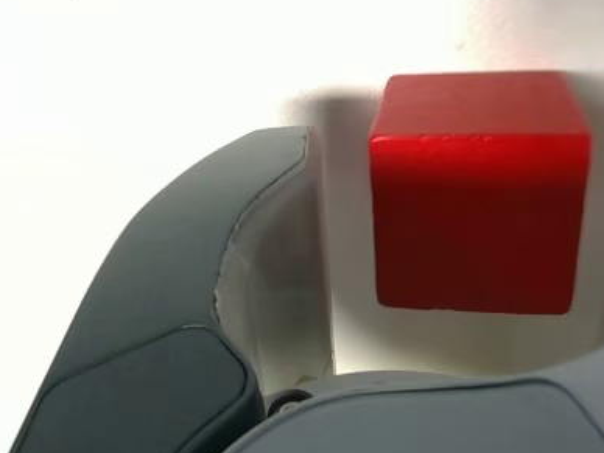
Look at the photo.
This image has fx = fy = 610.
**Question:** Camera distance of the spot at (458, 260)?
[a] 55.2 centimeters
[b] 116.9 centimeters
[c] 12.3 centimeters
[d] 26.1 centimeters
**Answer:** c

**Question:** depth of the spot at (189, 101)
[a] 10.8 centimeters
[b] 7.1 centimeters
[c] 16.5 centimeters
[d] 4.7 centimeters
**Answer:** c

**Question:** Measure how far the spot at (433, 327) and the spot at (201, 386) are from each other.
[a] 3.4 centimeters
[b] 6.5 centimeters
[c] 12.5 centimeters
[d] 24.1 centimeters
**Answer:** c

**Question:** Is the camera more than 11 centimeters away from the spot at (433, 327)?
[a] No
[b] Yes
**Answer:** b

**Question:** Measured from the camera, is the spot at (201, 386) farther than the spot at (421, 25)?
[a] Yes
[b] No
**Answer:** b

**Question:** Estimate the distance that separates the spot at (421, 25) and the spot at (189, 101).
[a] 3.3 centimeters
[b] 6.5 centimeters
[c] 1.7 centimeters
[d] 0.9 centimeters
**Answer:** b

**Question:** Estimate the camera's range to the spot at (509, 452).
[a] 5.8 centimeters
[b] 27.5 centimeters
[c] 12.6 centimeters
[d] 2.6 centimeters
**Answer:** a

